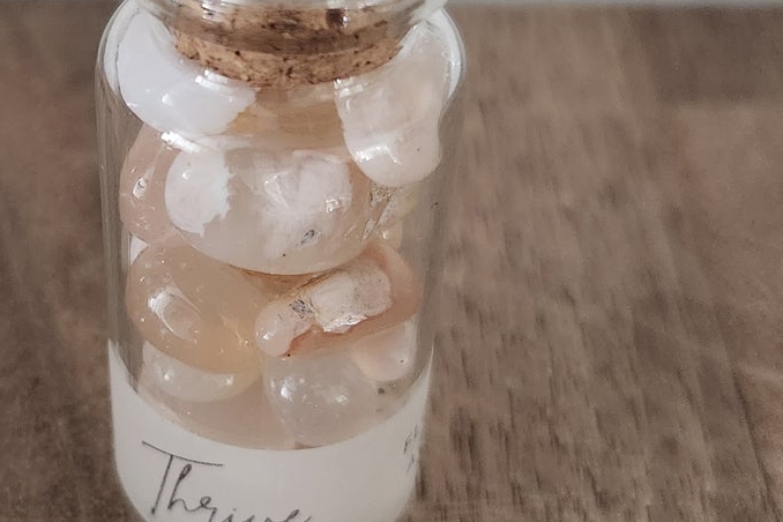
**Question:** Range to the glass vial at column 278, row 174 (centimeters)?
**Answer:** ~18.5 centimeters

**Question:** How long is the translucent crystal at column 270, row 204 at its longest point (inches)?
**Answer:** ~0.7 inches

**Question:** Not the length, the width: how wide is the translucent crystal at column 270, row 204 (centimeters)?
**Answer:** ~1.1 centimeters

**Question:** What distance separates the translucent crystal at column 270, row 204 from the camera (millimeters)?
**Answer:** ~185 millimeters

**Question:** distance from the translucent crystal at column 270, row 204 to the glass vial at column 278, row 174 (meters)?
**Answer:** ~0.003 meters

